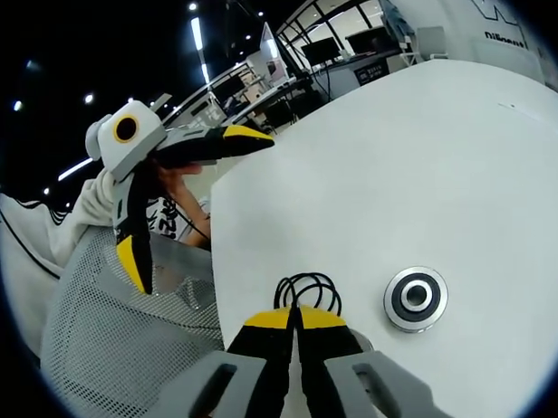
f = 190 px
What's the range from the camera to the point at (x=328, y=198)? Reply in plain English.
I'd say 21.3 cm.

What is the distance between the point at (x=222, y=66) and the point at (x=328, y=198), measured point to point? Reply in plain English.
Just about 595.7 cm.

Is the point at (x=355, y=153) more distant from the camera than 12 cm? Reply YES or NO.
YES

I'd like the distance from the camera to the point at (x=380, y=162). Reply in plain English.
I'd estimate 20.5 cm.

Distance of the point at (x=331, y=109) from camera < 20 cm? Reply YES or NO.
NO

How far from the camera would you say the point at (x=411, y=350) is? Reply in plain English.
It's roughly 7.0 cm from the lens.

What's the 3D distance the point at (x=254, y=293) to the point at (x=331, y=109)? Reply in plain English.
I get 47.5 cm.

